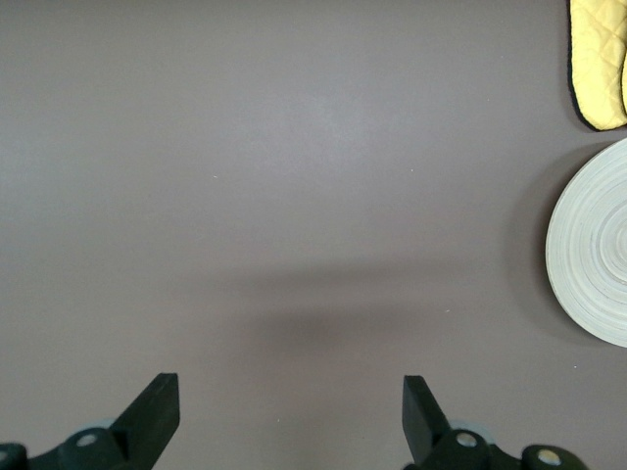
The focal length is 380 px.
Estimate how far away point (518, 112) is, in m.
0.516
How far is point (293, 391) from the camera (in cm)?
58.0
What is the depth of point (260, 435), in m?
0.594
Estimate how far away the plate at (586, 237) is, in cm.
53.0
